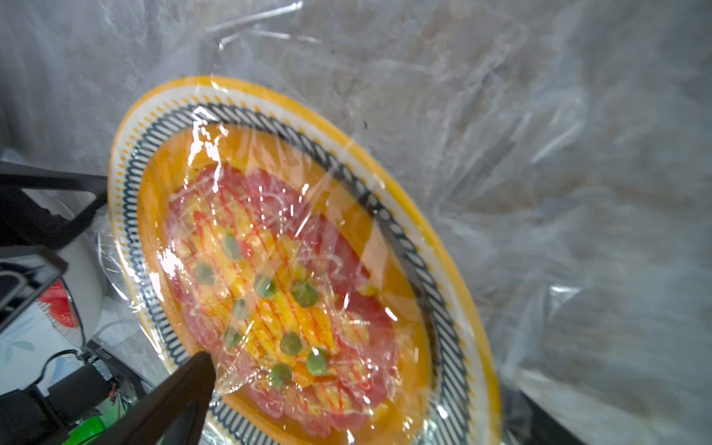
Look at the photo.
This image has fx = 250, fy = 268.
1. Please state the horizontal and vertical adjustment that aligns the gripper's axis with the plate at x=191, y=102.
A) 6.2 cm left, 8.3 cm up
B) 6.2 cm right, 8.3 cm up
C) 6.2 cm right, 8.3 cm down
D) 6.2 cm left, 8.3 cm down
A) 6.2 cm left, 8.3 cm up
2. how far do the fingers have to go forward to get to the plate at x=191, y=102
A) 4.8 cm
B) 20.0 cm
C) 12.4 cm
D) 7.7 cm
A) 4.8 cm
